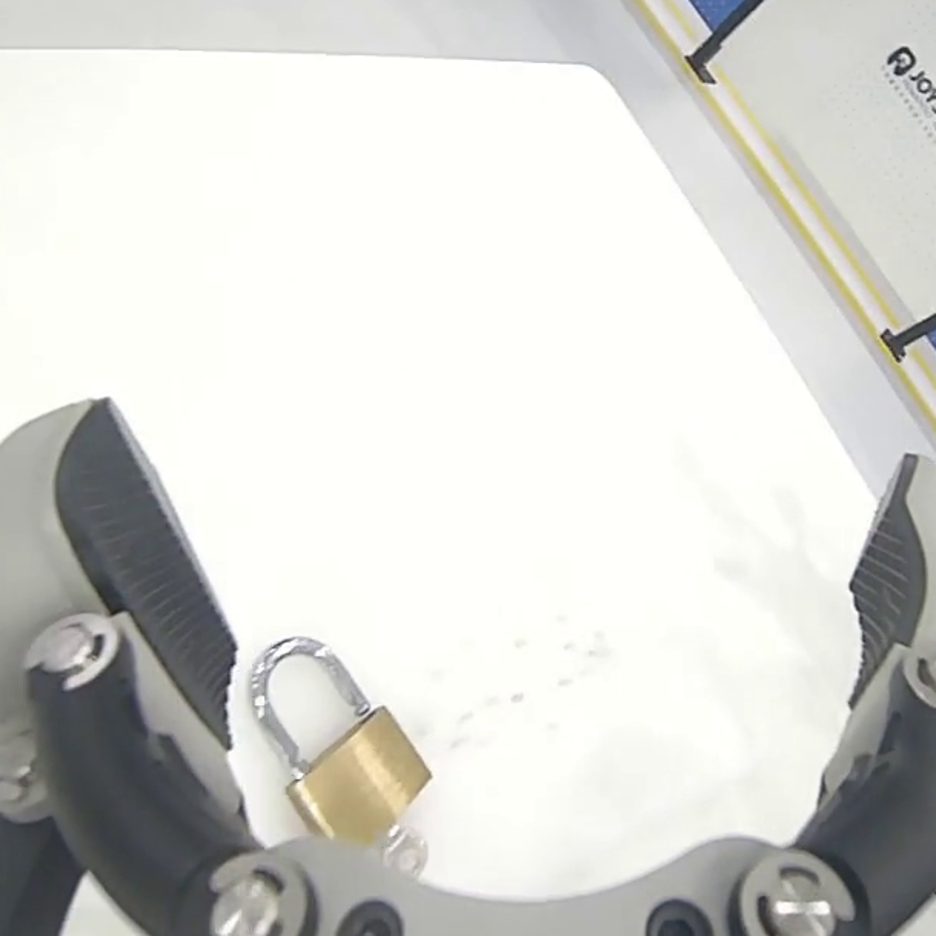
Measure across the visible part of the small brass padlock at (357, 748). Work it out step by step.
Physical size ≈ 4.4 cm
Opposite edges: (288, 796), (397, 722)
Apparent size = √((397 - 288)² + (796 - 722)²) = 132 px
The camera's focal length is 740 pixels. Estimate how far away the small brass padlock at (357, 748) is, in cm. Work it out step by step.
Distance from the camera = focal length · physical size / apparent size = 740 · 4.4 / 132 = 24.7 cm
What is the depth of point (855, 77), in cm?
266.8
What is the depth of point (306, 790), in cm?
24.5
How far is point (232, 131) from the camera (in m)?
0.36
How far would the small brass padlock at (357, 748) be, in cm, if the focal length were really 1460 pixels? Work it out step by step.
Distance from the camera = focal length · physical size / apparent size = 1460 · 4.4 / 132 = 48.7 cm
